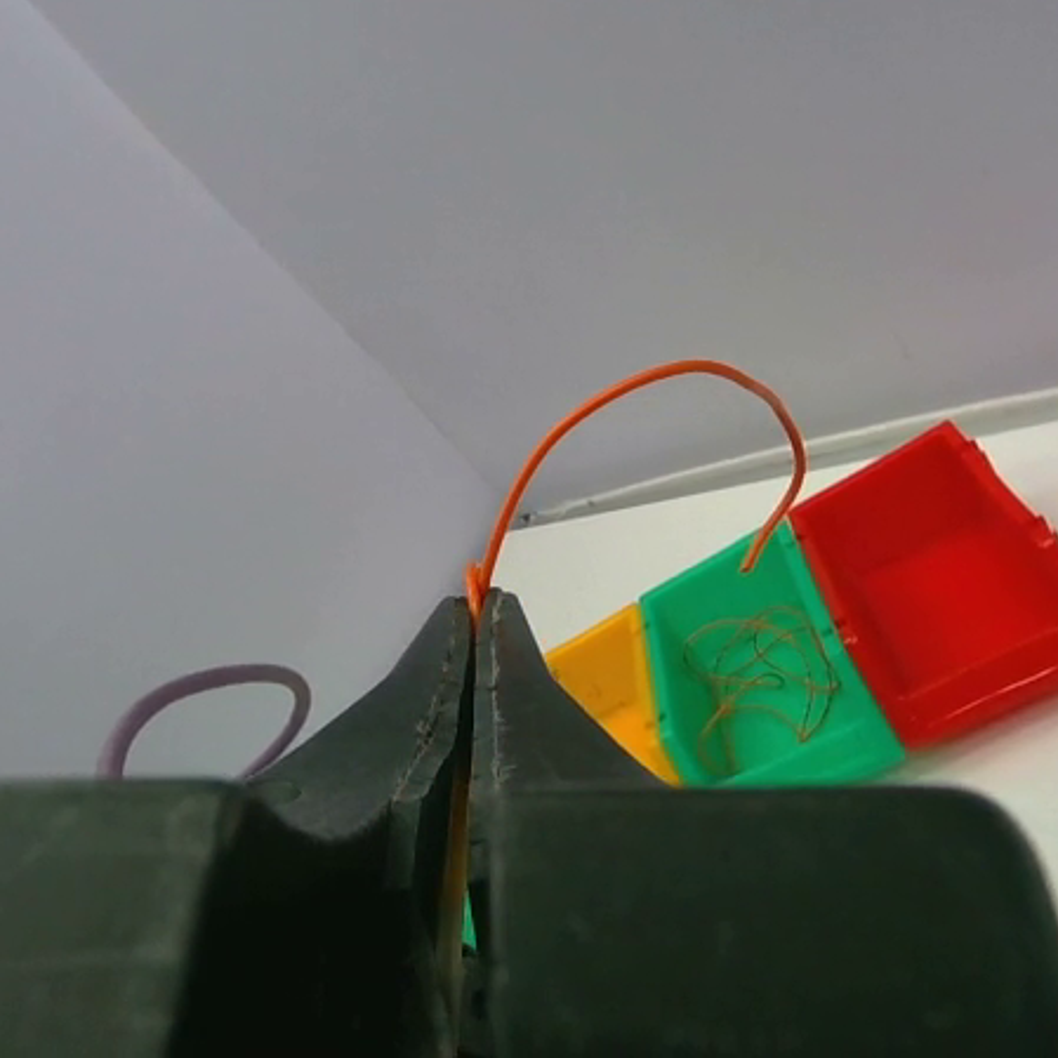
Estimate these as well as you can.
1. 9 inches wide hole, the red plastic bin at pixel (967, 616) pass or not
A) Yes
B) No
A) Yes
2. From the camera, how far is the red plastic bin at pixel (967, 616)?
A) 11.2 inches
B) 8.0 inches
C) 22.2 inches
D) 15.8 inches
C) 22.2 inches
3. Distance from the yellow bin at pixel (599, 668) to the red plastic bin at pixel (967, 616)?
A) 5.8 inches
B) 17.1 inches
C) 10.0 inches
C) 10.0 inches
